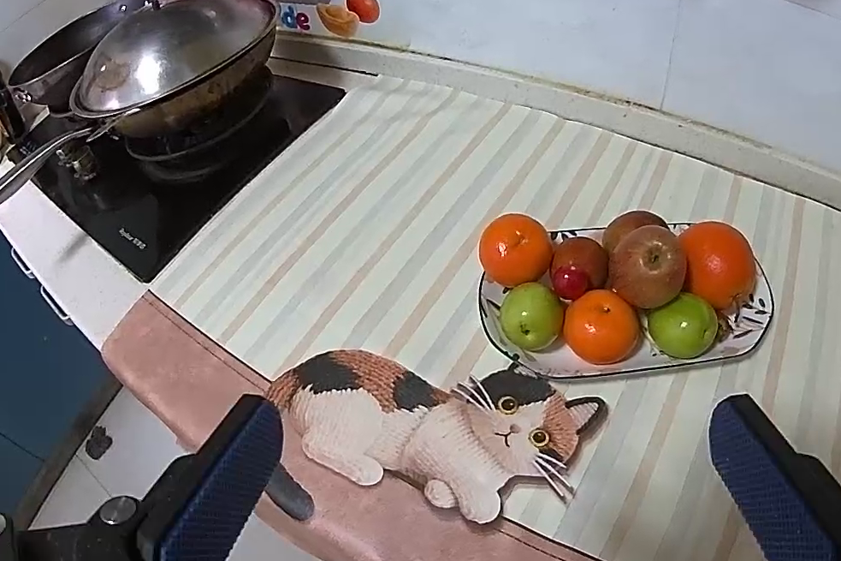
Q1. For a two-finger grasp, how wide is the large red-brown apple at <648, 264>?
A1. 61mm

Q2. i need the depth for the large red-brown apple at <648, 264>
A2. 386mm

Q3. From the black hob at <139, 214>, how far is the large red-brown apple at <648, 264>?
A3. 630mm

